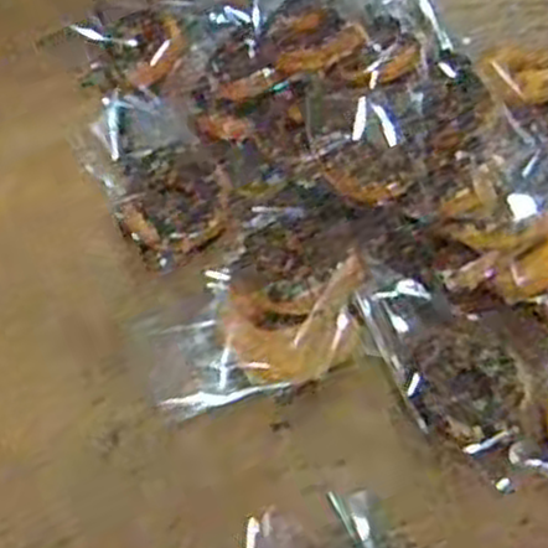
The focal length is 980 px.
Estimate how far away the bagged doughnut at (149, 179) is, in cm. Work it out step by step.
Edge pixels: (114, 92), (201, 251)
True size ≈ 16.5 cm
Size in the image = √((201 - 114)² + (251 - 92)²) = 181 px
Distance = focal length · true size / size in the image = 980 · 16.5 / 181 = 89.3 cm
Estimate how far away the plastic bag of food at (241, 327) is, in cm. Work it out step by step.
Edge pixels: (141, 340), (367, 278)
True size ≈ 18.3 cm
Size in the image = √((367 - 141)² + (340 - 278)²) = 234 px
Distance = focal length · true size / size in the image = 980 · 18.3 / 234 = 76.6 cm
